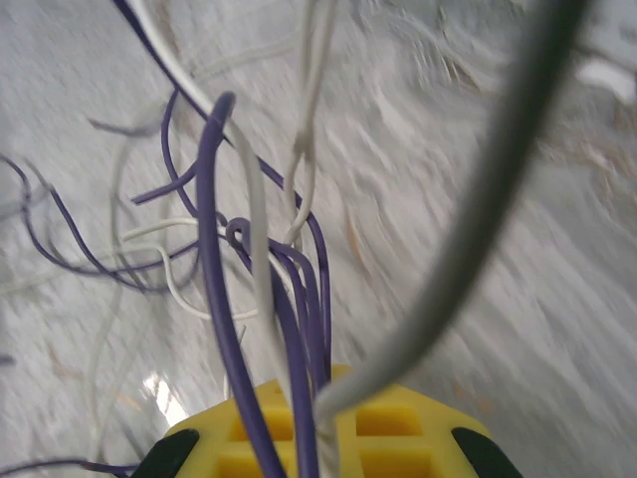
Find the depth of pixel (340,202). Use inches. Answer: 5.5
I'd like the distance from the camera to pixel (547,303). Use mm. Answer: 115
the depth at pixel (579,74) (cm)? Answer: 14.3
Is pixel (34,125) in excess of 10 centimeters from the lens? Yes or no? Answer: yes
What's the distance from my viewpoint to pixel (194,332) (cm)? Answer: 13.2
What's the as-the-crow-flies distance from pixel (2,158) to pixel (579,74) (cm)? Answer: 25.2
